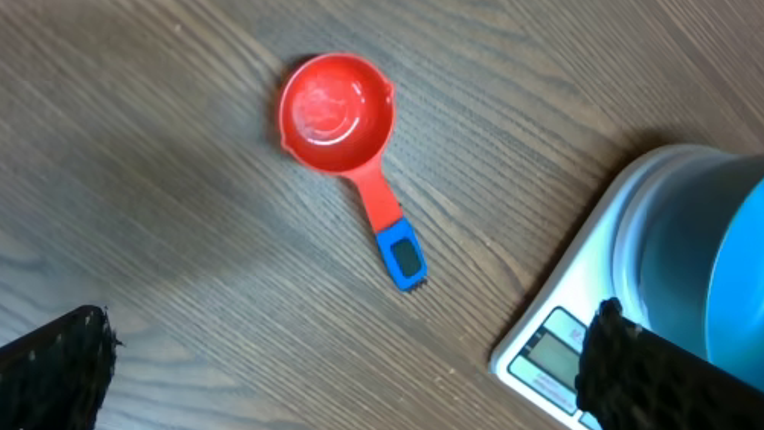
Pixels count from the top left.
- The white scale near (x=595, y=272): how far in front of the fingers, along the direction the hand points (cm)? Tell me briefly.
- The white scale: 19 centimeters.
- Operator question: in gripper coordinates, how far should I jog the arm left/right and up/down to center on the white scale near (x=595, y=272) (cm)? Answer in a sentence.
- You'd move 16 centimeters to the right and 14 centimeters down.
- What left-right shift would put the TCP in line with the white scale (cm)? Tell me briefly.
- Should be 16 centimeters to the right.
